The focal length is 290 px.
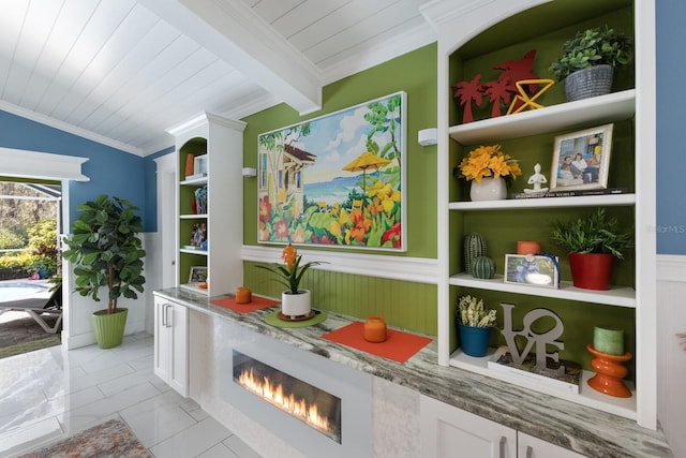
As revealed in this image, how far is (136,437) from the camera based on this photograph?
2.15 metres

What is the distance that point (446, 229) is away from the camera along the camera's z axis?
4.12 feet

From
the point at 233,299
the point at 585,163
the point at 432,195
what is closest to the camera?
the point at 585,163

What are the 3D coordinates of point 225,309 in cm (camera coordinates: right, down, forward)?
(-83, 57, 209)

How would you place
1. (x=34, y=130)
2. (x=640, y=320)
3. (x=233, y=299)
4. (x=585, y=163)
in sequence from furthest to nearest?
(x=34, y=130)
(x=233, y=299)
(x=585, y=163)
(x=640, y=320)

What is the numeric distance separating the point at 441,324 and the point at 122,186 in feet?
14.7

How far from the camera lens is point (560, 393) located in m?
1.02

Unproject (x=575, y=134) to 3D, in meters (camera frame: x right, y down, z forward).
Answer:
(0.87, -0.36, 1.11)

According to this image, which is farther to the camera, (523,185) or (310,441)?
(310,441)

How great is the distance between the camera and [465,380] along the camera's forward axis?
1.14 meters

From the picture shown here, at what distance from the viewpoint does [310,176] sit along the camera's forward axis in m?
2.09

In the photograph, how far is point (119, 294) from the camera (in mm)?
3617

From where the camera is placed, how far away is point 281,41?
178cm

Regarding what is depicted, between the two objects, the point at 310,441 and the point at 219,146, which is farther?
the point at 219,146

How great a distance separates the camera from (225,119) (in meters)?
2.48

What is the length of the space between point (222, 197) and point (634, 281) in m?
2.57

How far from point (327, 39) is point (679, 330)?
214 cm

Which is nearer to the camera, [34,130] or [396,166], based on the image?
[396,166]

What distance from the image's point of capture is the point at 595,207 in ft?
3.86

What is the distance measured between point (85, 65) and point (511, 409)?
11.4 ft

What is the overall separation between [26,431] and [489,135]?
12.1ft

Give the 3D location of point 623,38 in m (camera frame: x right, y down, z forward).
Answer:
(0.96, -0.65, 1.01)

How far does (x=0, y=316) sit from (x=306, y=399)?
6.03m
